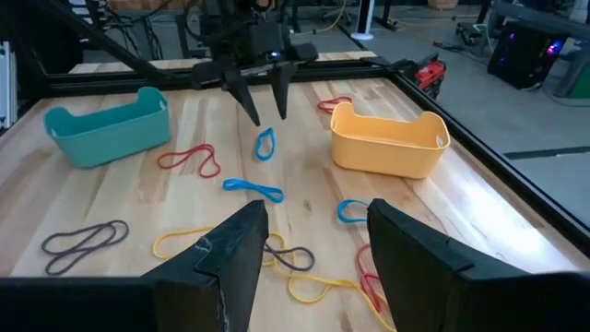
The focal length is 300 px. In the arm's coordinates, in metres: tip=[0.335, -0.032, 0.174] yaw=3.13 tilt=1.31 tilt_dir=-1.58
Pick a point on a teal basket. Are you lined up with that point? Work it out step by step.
Teal basket: pixel (97, 137)
Spot straight below the gripper: below the picture
Error right in the picture: about -0.269 m
Error up in the picture: about 0.258 m
Picture right, in the arm's axes = (cos(yaw), sin(yaw)) = (cos(3.13), sin(3.13)) = (-1.000, 0.012)
Picture up, in the arm's axes = (-sin(yaw), cos(yaw)) = (-0.012, -1.000)
Move = error right * picture right + error up * picture up = -0.269 * (-1.000, 0.012) + 0.258 * (-0.012, -1.000) = (0.266, -0.261) m
Goal = tip + move = (0.335, -0.032) + (0.266, -0.261) = (0.601, -0.293) m
Distance to move = sqrt(0.266^2 + (-0.261)^2) = 0.373 m
Lined up (within 0.02 m)? 0.373 >= 0.02, so no
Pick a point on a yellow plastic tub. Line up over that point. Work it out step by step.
Yellow plastic tub: pixel (380, 146)
Spot straight below the gripper: below the picture
Error right in the picture: about 0.098 m
Error up in the picture: about 0.243 m
Picture right, in the arm's axes = (cos(yaw), sin(yaw)) = (cos(3.13), sin(3.13)) = (-1.000, 0.012)
Picture up, in the arm's axes = (-sin(yaw), cos(yaw)) = (-0.012, -1.000)
Move = error right * picture right + error up * picture up = 0.098 * (-1.000, 0.012) + 0.243 * (-0.012, -1.000) = (-0.101, -0.242) m
Goal = tip + move = (0.335, -0.032) + (-0.101, -0.242) = (0.234, -0.274) m
Distance to move = sqrt((-0.101)^2 + (-0.242)^2) = 0.262 m
Lined up before moving (within 0.02 m)? 0.262 >= 0.02, so no
